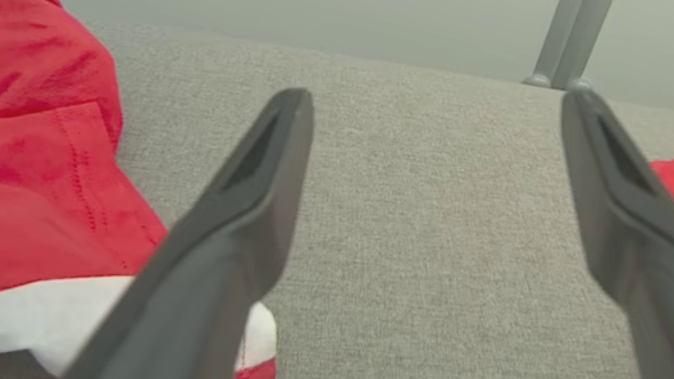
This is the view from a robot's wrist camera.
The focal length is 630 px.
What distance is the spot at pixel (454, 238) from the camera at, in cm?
Its depth is about 30.9 centimeters.
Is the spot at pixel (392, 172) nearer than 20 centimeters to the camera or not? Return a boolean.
false
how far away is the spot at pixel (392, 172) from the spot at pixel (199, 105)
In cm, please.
Looks like 11.7 centimeters.
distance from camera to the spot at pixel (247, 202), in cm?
The spot at pixel (247, 202) sits about 8.3 centimeters away.
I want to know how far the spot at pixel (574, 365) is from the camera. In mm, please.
Close to 262 millimeters.
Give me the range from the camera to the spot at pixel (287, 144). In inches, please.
About 3.7 inches from the camera.
